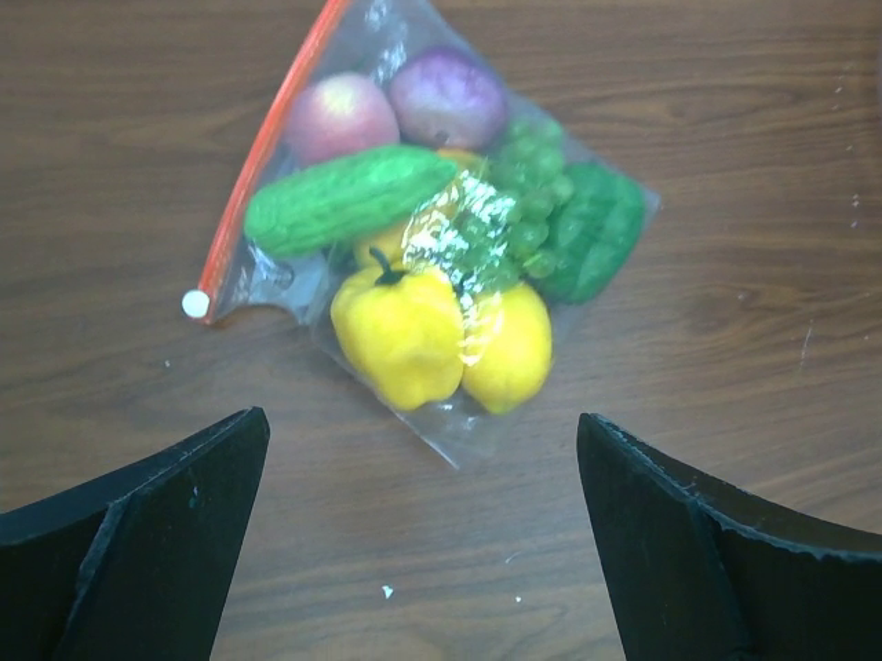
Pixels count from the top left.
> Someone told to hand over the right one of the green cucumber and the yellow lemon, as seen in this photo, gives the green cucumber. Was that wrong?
Yes
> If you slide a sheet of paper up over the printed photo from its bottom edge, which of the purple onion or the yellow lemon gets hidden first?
The yellow lemon
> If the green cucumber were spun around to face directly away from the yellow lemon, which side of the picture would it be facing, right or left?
Left
